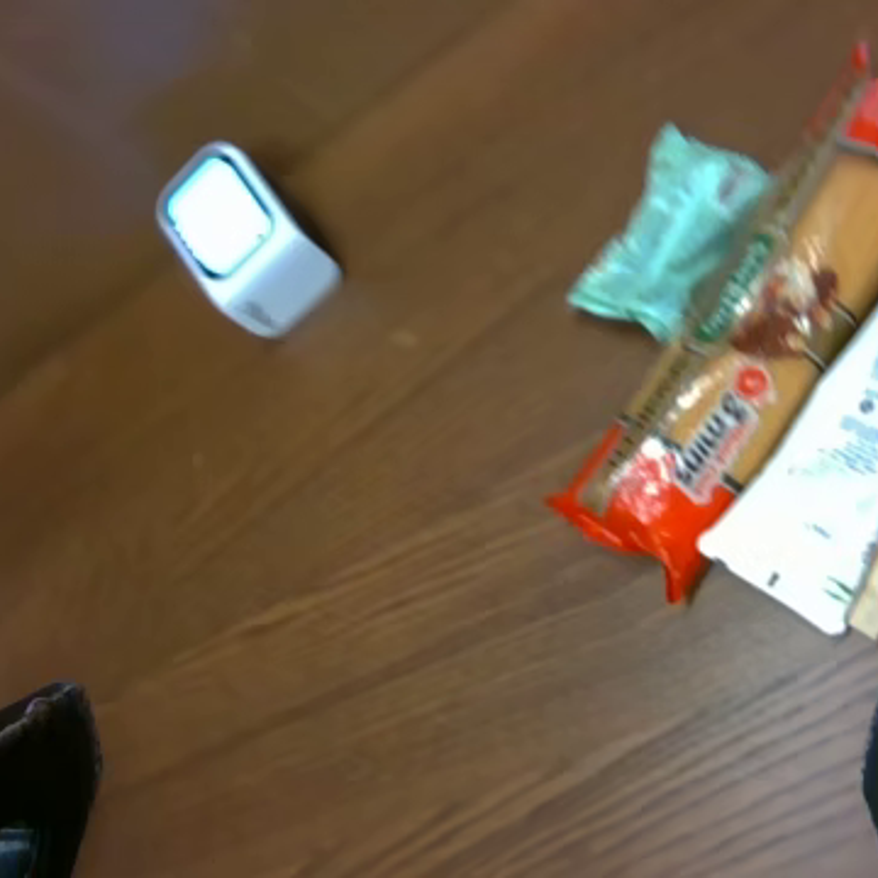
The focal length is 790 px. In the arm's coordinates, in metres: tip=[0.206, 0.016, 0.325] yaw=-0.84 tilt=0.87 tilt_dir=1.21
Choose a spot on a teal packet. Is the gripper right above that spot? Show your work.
Teal packet: at (706, 184)
Going straight down, the gripper lands at: (818, 700)
Offset right in the image ≈ -0.025 m
Offset up in the image ≈ 0.287 m
Image right, in the arm's axes = (cos(yaw), sin(yaw)) = (cos(-0.84), sin(-0.84)) = (0.667, -0.745)
Image up, in the arm's axes = (-sin(yaw), cos(yaw)) = (0.745, 0.667)
Move = offset right · image right + offset up · image up = -0.025 · (0.667, -0.745) + 0.287 · (0.745, 0.667) = (0.197, 0.210) m
New position = tip + move = (0.206, 0.016) + (0.197, 0.210) = (0.403, 0.226) m
Length of the move = √(0.197² + 0.210²) = 0.288 m
Lined up (within 0.02 m)? 0.288 ≥ 0.02, so no
